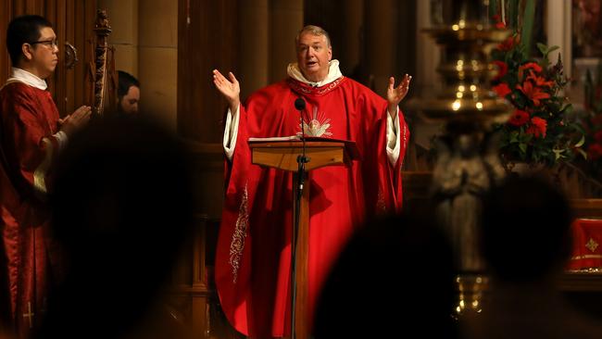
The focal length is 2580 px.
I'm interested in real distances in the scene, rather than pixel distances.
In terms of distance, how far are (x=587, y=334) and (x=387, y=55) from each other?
83.8 ft

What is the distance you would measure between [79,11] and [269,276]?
3.46 m

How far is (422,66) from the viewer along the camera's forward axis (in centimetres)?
2941

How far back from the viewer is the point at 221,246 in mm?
14695

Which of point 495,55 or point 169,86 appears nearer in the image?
point 495,55

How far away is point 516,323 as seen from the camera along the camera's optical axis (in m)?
3.58

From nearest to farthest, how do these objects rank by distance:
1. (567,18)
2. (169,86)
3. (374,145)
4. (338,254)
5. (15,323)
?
(338,254) < (15,323) < (374,145) < (169,86) < (567,18)

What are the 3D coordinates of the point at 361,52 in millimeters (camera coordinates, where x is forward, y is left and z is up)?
(29250, -688, 1328)

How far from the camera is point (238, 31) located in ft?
80.7

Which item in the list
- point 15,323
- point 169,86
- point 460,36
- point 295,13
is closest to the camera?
point 460,36

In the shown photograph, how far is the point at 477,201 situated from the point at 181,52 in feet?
50.4

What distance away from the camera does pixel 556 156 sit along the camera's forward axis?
51.3ft

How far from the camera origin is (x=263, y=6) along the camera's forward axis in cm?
2486

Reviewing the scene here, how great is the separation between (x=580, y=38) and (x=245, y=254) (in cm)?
1745

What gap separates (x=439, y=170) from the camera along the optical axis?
4.84 m

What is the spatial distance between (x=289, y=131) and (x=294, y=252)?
149cm

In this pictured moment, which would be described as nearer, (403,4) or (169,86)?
(169,86)

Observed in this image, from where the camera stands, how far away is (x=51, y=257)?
12.5m

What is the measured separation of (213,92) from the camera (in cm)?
2222

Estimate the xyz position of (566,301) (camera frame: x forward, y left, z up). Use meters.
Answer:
(3.71, -0.38, -0.19)

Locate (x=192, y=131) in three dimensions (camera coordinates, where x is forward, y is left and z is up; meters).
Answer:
(20.30, 0.86, 0.30)

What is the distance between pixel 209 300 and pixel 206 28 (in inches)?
242
